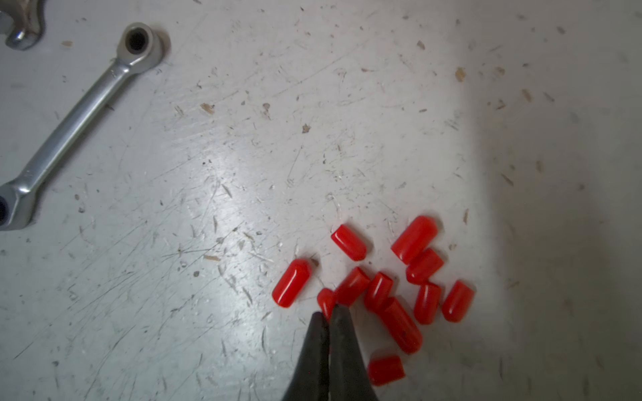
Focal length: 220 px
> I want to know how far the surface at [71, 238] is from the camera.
about 12.3 centimeters
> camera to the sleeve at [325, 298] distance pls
about 11.1 centimeters
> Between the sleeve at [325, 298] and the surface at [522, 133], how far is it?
about 12.1 centimeters
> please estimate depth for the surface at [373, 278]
about 11.2 centimeters
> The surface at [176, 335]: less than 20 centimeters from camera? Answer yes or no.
yes
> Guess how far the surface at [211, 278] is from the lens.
about 11.8 centimeters
